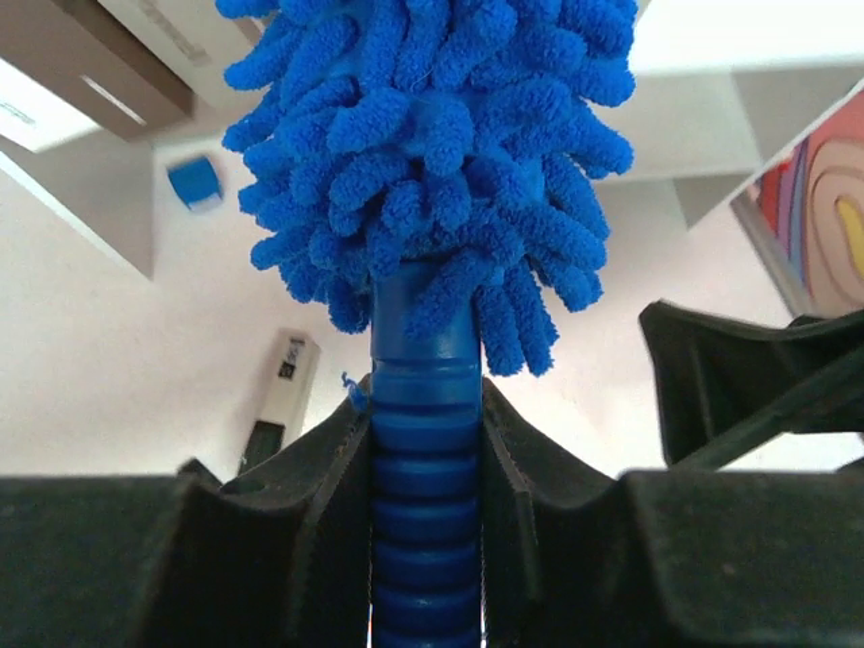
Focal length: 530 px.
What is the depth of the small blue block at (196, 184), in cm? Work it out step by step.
True size ≈ 5.0 cm
Edges: (187, 162), (206, 208)
Apparent size = √((206 − 187)² + (208 − 162)²) = 50 px
Depth = focal length × true size / apparent size = 530 × 5.0 / 50 = 53.0 cm
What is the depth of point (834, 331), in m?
0.150
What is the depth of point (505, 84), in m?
0.096
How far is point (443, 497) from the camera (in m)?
0.106
